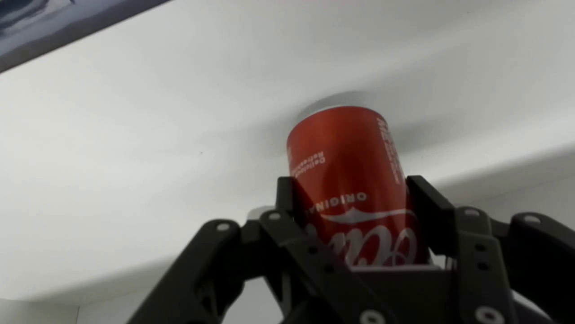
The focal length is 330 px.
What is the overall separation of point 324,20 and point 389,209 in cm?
8.2

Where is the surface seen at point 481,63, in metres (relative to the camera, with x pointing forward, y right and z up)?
(0.170, 0.099, 0.049)

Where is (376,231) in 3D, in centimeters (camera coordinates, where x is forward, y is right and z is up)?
(13.0, 3.4, -2.9)

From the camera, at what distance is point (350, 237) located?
13.0 centimetres

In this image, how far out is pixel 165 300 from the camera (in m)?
0.084

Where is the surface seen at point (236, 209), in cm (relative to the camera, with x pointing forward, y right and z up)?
(26.4, -4.4, -4.2)

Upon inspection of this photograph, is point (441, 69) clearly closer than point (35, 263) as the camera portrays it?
Yes

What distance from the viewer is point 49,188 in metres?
0.200

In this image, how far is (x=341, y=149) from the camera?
0.492 ft

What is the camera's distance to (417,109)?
0.194 meters

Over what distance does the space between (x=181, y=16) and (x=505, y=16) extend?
14.0cm

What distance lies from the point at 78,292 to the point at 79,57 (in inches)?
14.26

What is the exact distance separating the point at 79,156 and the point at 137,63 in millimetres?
77

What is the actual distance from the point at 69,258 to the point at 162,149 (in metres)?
0.192

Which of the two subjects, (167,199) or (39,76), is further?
(167,199)

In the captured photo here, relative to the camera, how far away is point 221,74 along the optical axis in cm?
15.0

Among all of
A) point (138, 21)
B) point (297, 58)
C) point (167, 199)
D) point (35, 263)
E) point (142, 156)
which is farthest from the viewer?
point (35, 263)

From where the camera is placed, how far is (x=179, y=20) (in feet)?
0.411

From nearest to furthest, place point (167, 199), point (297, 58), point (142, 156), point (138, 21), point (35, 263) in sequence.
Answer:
1. point (138, 21)
2. point (297, 58)
3. point (142, 156)
4. point (167, 199)
5. point (35, 263)

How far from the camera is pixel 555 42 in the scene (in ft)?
0.542

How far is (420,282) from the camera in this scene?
90 millimetres

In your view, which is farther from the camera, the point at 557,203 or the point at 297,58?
the point at 557,203
